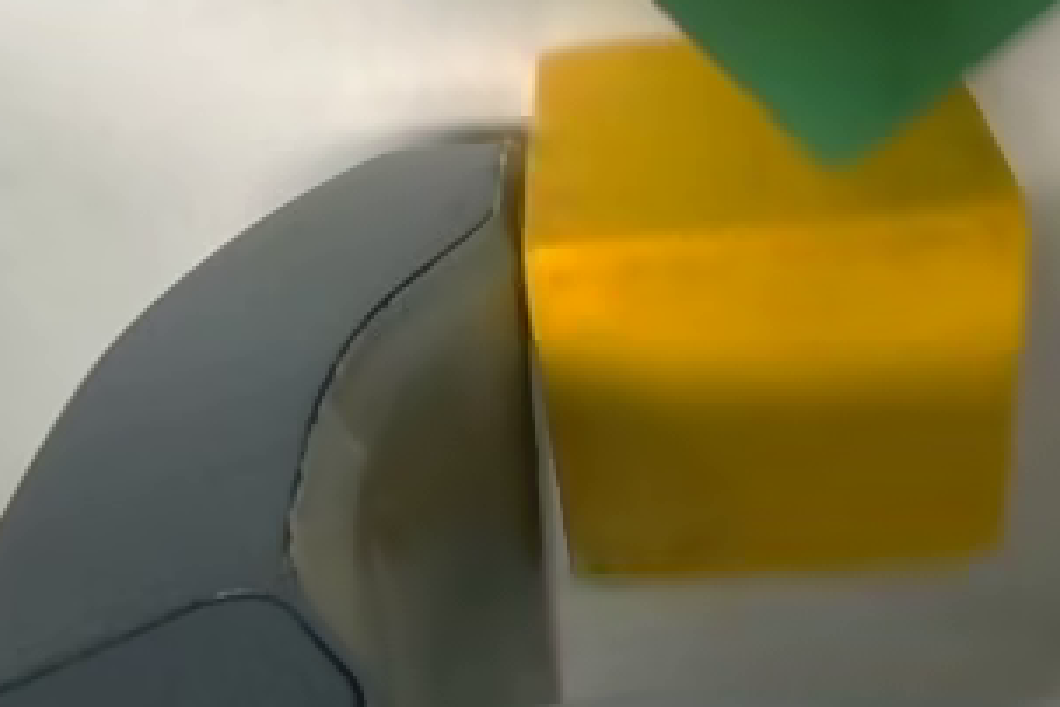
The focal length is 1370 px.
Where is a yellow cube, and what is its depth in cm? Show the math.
Pixel: (774, 334)
Opposite edges: (530, 308), (1023, 308)
Apparent span = 1023 − 530 = 493 px
Physical span ≈ 3.9 cm
Distance from the camera = focal length × physical span / apparent span = 1370 × 3.9 / 493 = 10.8 cm
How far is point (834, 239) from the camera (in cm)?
10.6
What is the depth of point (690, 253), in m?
0.107
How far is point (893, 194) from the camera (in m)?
0.108
